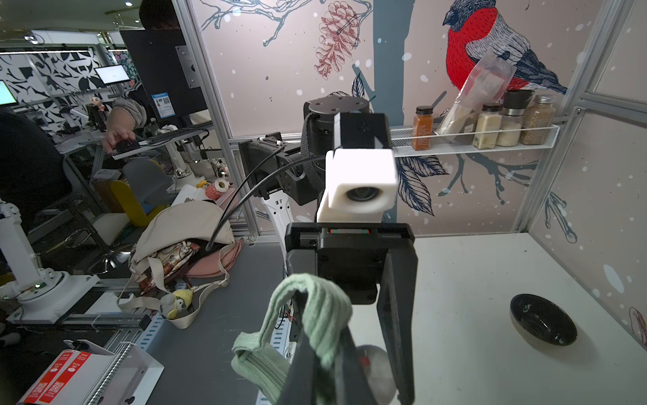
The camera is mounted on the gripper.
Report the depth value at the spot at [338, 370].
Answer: Approximately 2.8 in
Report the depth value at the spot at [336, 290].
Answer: Approximately 3.3 in
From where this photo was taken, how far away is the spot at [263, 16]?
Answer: Approximately 23.3 in
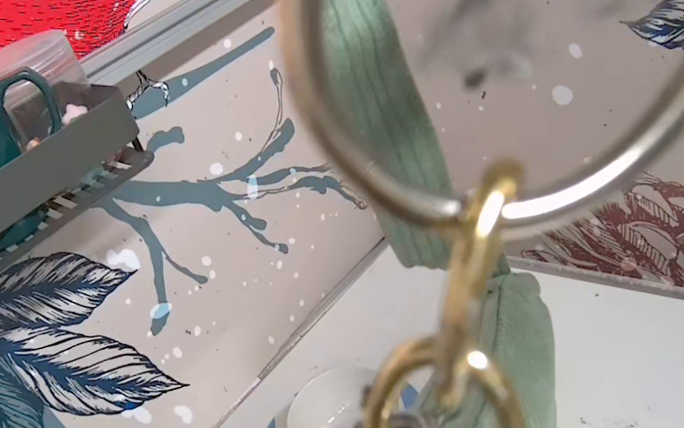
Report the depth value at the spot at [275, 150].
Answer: Approximately 33.2 in
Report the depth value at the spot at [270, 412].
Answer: Approximately 28.4 in
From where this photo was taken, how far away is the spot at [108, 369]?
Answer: Approximately 26.7 in
